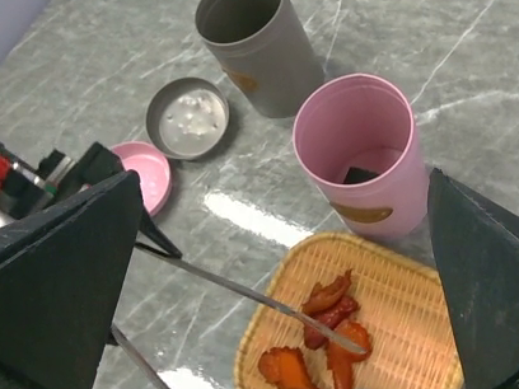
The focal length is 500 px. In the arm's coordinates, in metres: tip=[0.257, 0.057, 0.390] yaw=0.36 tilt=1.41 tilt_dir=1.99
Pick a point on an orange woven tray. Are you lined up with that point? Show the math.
Orange woven tray: pixel (412, 374)
Where the gripper would land, going straight down: (425, 334)
Error right in the image ≈ -0.015 m
Error up in the image ≈ -0.033 m
Image right, in the arm's axes = (cos(yaw), sin(yaw)) = (cos(0.36), sin(0.36)) = (0.936, 0.352)
Image up, in the arm's axes = (-sin(yaw), cos(yaw)) = (-0.352, 0.936)
Move = error right · image right + error up · image up = -0.015 · (0.936, 0.352) + (-0.033) · (-0.352, 0.936) = (-0.002, -0.036) m
Target = tip + move = (0.257, 0.057) + (-0.002, -0.036) = (0.255, 0.021) m
Length of the move = √((-0.002)² + (-0.036)²) = 0.036 m
Lined up (within 0.02 m)? 0.036 ≥ 0.02, so no
